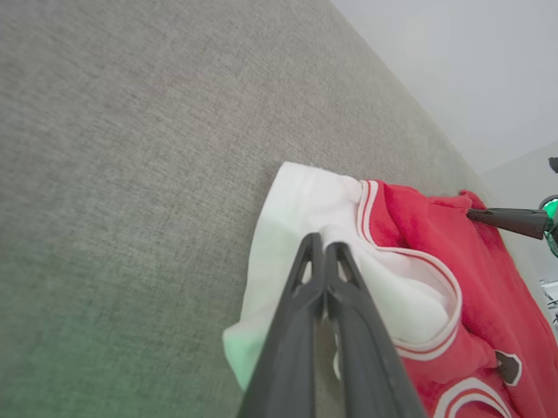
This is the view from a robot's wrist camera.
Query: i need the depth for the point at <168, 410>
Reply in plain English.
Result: About 4.3 in from the camera.
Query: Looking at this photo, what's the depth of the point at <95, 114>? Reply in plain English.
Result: About 4.7 in from the camera.
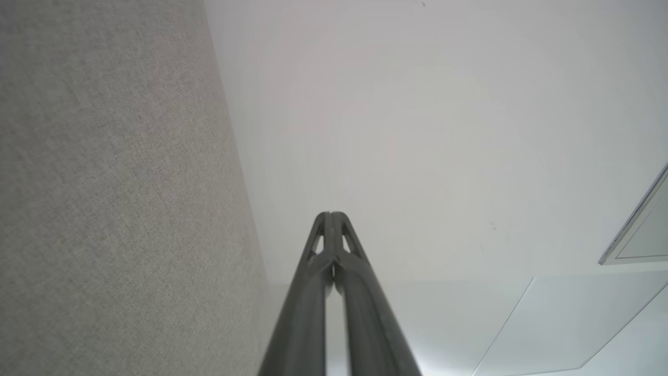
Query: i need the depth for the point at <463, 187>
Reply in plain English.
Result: About 23.8 in from the camera.
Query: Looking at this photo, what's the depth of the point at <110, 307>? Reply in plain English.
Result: About 6.4 in from the camera.
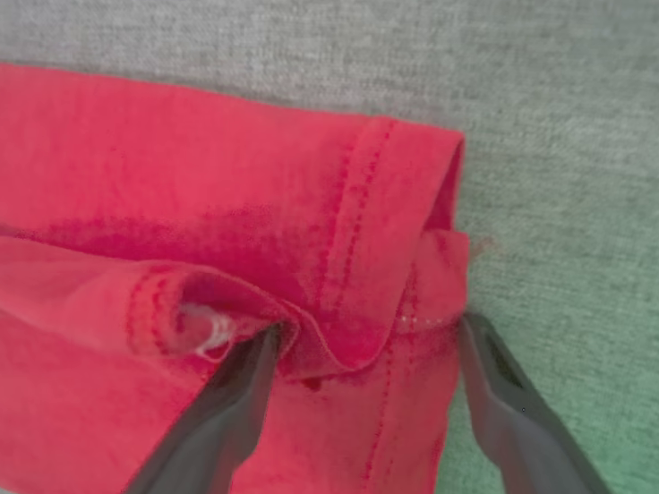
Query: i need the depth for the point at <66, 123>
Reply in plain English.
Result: About 4.4 in from the camera.
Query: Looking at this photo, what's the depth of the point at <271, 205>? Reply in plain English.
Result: About 3.8 in from the camera.
